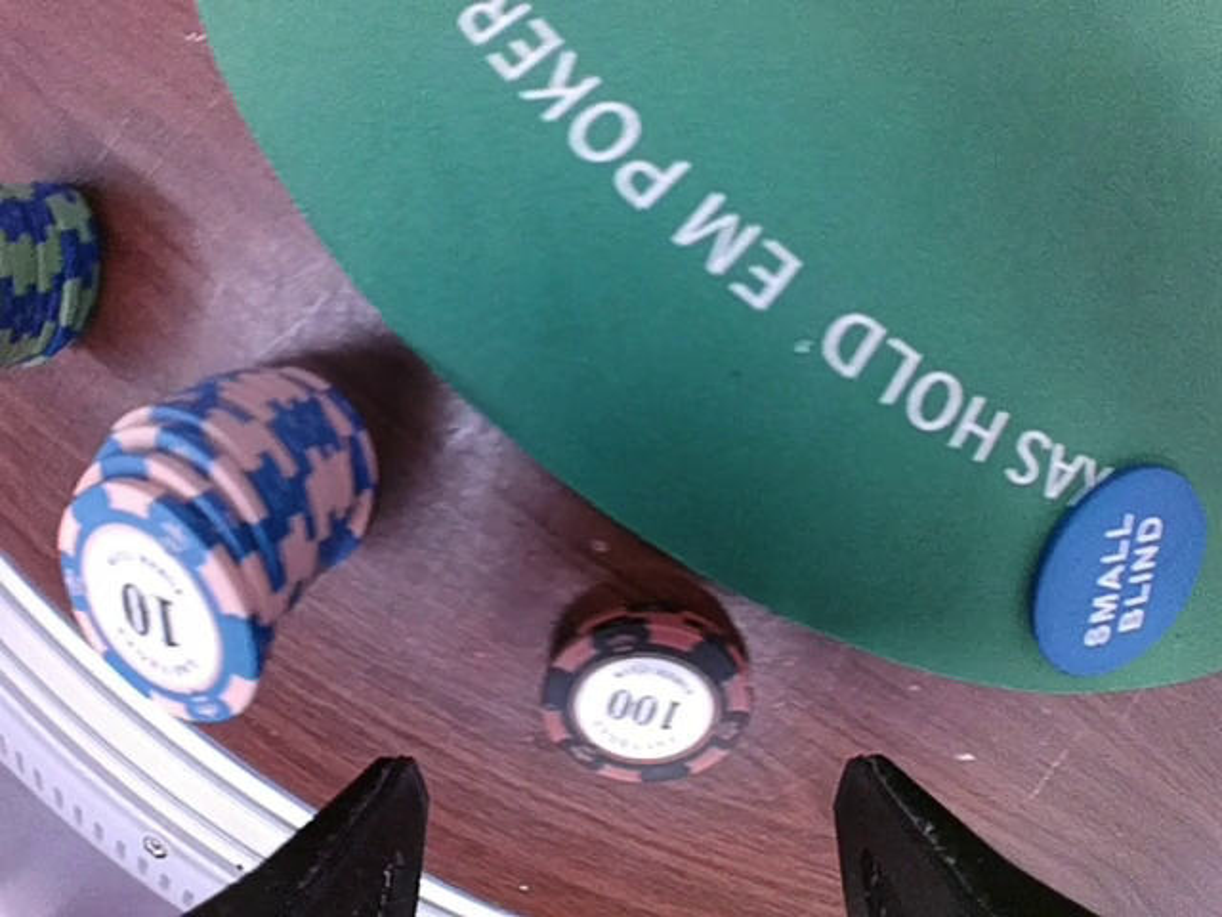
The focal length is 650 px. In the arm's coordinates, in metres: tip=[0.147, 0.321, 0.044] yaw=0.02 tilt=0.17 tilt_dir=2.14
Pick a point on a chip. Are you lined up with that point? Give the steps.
Chip: pixel (646, 686)
Spot straight below the gripper: (641, 707)
Error right in the picture ≈ 0.001 m
Error up in the picture ≈ 0.005 m
Picture right, in the arm's axes = (cos(yaw), sin(yaw)) = (cos(0.02), sin(0.02)) = (1.000, 0.020)
Picture up, in the arm's axes = (-sin(yaw), cos(yaw)) = (-0.020, 1.000)
Move = error right × picture right + error up × picture up = 0.001 × (1.000, 0.020) + 0.005 × (-0.020, 1.000) = (0.001, 0.005) m
Target = tip + move = (0.147, 0.321) + (0.001, 0.005) = (0.148, 0.326) m
Distance to move = √(0.001² + 0.005²) = 0.005 m
Lined up (within 0.02 m)? 0.005 < 0.02, so yes
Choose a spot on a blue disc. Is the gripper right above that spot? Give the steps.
Blue disc: pixel (1127, 553)
Spot straight below the gripper: (641, 707)
Error right in the picture ≈ 0.102 m
Error up in the picture ≈ 0.027 m
Picture right, in the arm's axes = (cos(yaw), sin(yaw)) = (cos(0.02), sin(0.02)) = (1.000, 0.020)
Picture up, in the arm's axes = (-sin(yaw), cos(yaw)) = (-0.020, 1.000)
Move = error right × picture right + error up × picture up = 0.102 × (1.000, 0.020) + 0.027 × (-0.020, 1.000) = (0.101, 0.029) m
Target = tip + move = (0.147, 0.321) + (0.101, 0.029) = (0.248, 0.350) m
Distance to move = √(0.101² + 0.029²) = 0.105 m
Lined up (within 0.02 m)? 0.105 ≥ 0.02, so no
